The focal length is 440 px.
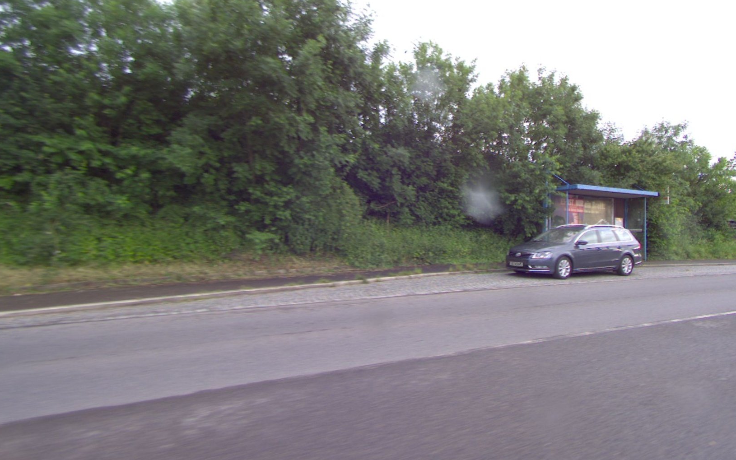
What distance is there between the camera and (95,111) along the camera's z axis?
11.4 m

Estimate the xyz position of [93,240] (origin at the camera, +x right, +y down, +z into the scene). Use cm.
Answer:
(-624, 24, 1043)

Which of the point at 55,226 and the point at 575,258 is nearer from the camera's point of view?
the point at 55,226

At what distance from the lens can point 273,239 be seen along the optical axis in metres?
13.1

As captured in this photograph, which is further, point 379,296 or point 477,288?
point 477,288

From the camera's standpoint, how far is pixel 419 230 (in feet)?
54.5

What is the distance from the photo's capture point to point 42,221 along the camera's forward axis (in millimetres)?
9937

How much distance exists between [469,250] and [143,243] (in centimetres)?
1049

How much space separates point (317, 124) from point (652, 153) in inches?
601

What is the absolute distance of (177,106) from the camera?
12.6 metres

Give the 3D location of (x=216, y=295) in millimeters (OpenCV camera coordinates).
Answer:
(-2741, 1139, 8261)

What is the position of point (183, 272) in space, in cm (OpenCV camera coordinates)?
(-426, 94, 1052)

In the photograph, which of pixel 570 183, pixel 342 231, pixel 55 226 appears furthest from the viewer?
pixel 570 183

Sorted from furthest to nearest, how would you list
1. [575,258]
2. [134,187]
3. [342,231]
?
[342,231], [575,258], [134,187]

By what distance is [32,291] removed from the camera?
26.1ft

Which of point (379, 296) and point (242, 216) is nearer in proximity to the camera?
point (379, 296)

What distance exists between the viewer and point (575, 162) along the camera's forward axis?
19117 millimetres

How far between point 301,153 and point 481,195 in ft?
26.1

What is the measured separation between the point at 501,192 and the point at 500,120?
2.86 metres

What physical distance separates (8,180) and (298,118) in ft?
21.7

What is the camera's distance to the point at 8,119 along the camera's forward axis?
395 inches

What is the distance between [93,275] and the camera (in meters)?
9.47

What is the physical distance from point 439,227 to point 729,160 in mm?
22549
